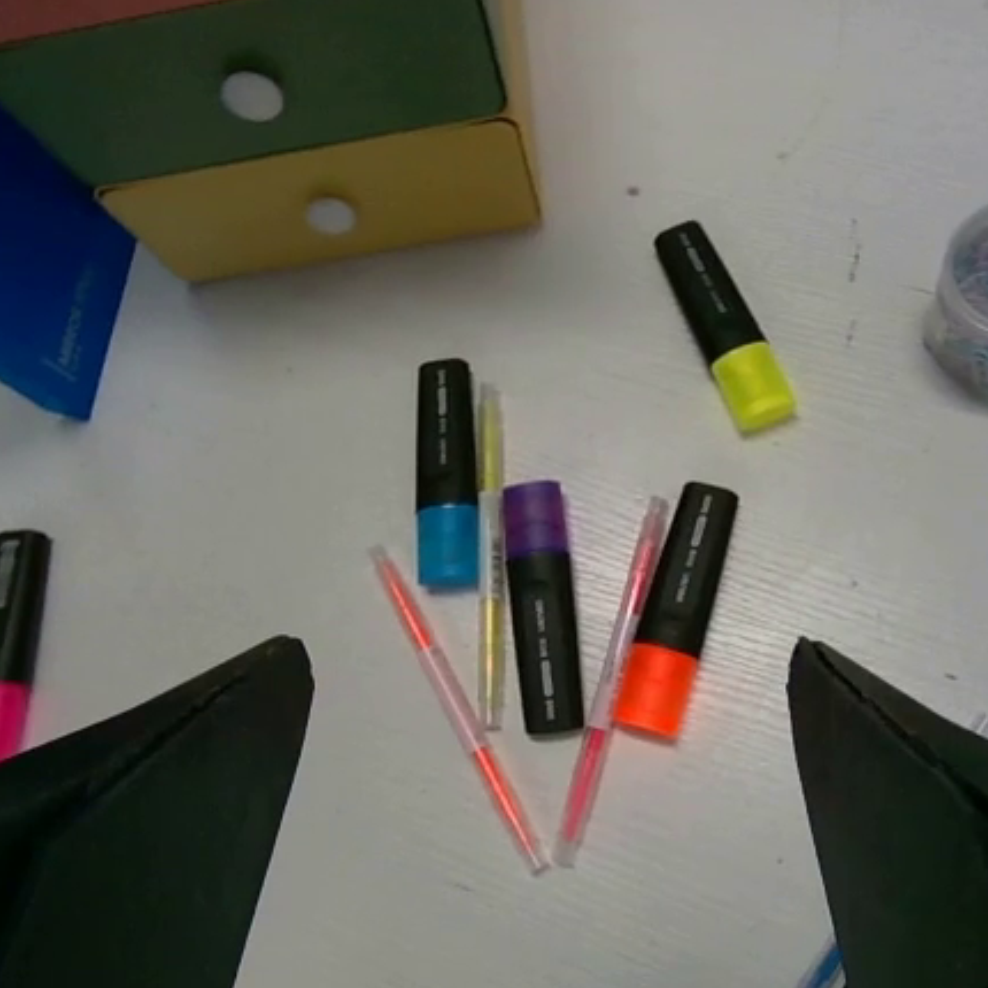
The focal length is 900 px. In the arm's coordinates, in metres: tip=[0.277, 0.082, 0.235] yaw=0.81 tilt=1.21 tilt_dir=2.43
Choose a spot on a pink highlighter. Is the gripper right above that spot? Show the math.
Pink highlighter: at (12, 610)
Spot straight below the gripper: (646, 775)
Gap right in the picture ≈ -0.283 m
Gap up in the picture ≈ 0.071 m
Picture right, in the arm's axes = (cos(yaw), sin(yaw)) = (cos(0.81), sin(0.81)) = (0.689, 0.724)
Picture up, in the arm's axes = (-sin(yaw), cos(yaw)) = (-0.724, 0.689)
Move = gap right * picture right + gap up * picture up = -0.283 * (0.689, 0.724) + 0.071 * (-0.724, 0.689) = (-0.246, -0.156) m
New position = tip + move = (0.277, 0.082) + (-0.246, -0.156) = (0.031, -0.074) m
Length of the move = sqrt((-0.246)^2 + (-0.156)^2) = 0.291 m
Lined up (within 0.02 m)? 0.291 >= 0.02, so no
